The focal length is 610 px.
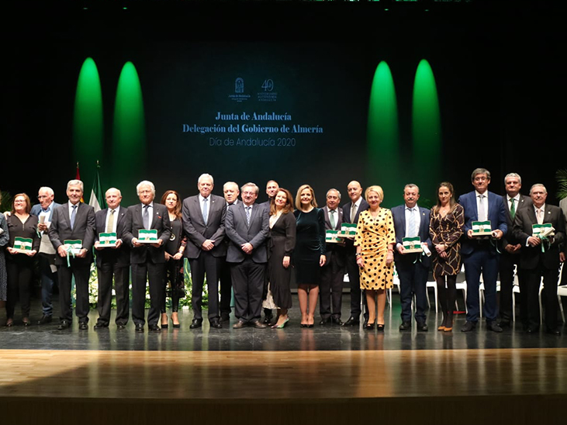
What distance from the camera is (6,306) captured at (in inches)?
255

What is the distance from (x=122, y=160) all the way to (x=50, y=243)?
3510mm

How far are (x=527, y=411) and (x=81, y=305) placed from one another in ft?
16.0

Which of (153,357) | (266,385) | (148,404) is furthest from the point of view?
(153,357)

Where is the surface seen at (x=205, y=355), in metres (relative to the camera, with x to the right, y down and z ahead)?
(-0.64, 1.17, 4.96)

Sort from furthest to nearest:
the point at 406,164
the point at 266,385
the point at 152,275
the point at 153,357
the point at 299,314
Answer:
the point at 406,164 → the point at 299,314 → the point at 152,275 → the point at 153,357 → the point at 266,385

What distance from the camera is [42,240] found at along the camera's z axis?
22.3 feet

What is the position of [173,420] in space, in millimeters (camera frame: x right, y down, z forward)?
(-506, 956, 2789)

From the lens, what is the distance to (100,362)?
4.57 metres

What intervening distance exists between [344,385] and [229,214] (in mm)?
3072

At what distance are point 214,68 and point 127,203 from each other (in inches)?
105

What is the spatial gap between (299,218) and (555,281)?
2681 mm

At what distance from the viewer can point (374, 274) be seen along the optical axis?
6328mm

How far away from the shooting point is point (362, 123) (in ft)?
33.7

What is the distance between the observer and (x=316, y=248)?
21.5 feet

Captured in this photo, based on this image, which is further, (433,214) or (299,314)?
(299,314)

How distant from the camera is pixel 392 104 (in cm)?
1034

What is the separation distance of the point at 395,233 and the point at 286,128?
164 inches

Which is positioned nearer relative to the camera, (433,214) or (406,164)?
(433,214)

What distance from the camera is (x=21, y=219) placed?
6.61 m

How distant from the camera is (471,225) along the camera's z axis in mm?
6295

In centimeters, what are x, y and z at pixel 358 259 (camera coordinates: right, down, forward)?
(79, 49, 641)
